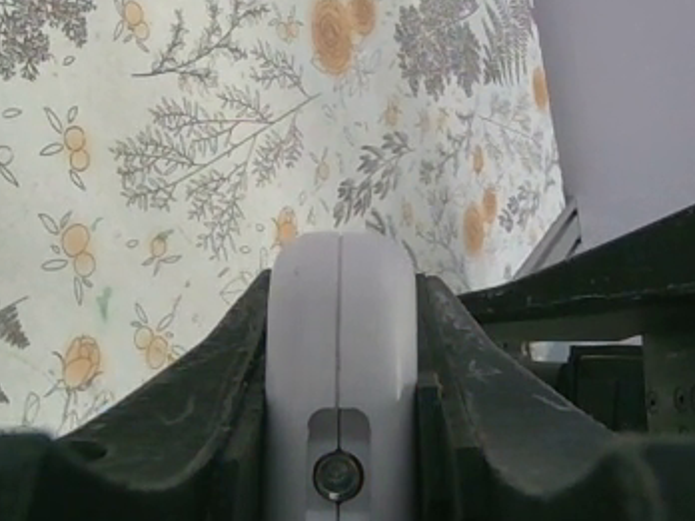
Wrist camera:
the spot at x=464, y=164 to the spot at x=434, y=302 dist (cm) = 51
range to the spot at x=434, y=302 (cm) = 13
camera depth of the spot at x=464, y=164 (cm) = 62
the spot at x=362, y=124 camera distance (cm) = 50
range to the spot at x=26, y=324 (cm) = 30
